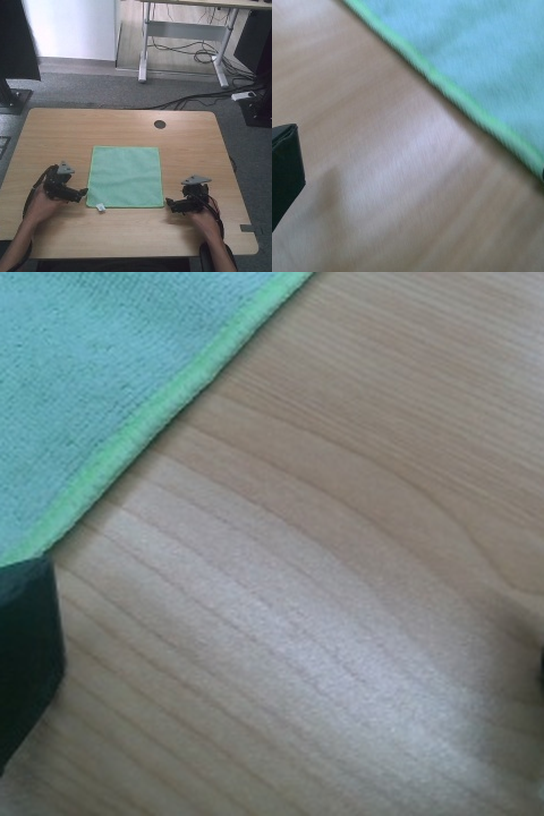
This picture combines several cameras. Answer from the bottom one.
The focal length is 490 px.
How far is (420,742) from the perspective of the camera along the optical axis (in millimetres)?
91

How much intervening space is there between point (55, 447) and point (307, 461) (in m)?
0.061

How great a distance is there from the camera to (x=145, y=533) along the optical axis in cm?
10.8

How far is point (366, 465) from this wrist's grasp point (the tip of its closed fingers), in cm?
3.0

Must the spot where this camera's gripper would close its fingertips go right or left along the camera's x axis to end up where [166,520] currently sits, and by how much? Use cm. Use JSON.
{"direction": "left", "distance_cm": 2.9}

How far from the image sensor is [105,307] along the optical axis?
0.139 meters

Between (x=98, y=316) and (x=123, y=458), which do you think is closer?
(x=123, y=458)

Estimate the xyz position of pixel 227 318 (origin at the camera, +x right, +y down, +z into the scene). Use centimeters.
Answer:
(-1.2, -6.3, 13.7)

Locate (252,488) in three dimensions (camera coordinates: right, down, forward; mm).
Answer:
(-4, -13, 114)

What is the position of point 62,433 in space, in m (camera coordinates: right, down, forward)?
(-0.051, -0.027, 0.119)

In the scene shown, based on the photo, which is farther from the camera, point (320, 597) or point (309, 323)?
point (309, 323)

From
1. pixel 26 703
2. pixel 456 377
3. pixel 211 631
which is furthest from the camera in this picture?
pixel 456 377

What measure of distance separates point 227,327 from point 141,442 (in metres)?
0.044

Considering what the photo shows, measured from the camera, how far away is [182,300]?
0.461 feet

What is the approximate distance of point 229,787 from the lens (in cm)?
8.7

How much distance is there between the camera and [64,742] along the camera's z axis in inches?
3.51

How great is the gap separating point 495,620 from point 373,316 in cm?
9.0

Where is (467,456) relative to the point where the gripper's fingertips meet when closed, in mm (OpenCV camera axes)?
(41, -27, 6)

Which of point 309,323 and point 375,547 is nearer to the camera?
point 375,547

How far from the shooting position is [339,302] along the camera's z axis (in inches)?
5.58

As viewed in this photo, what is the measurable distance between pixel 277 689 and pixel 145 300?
0.376 ft

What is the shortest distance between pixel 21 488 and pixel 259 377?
0.065 m

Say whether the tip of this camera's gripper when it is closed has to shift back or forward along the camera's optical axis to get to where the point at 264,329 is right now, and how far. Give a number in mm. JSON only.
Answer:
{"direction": "forward", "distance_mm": 24}

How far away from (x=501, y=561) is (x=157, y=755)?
0.081 m

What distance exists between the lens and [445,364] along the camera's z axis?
0.433 feet

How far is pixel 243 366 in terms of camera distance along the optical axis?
13.0 cm

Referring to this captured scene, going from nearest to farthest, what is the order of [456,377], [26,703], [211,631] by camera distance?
[26,703] < [211,631] < [456,377]
